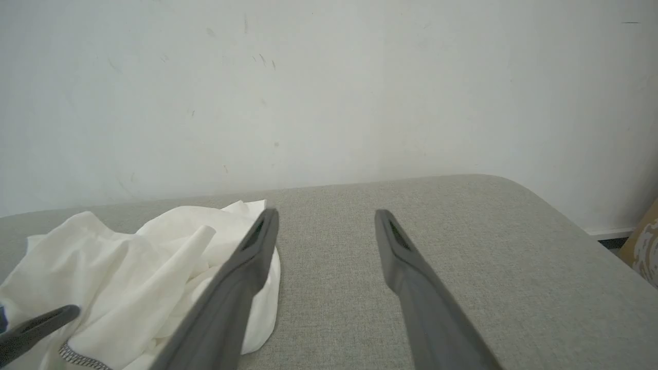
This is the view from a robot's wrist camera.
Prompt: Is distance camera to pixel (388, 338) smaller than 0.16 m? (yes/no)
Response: No

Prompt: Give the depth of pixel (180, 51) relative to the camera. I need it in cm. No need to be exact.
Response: 44 cm

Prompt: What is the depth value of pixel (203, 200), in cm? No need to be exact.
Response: 44 cm

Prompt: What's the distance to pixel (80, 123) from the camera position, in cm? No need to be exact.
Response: 51 cm

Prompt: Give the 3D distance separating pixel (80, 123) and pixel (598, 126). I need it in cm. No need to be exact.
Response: 111 cm

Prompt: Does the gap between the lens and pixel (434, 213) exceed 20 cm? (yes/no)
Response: Yes

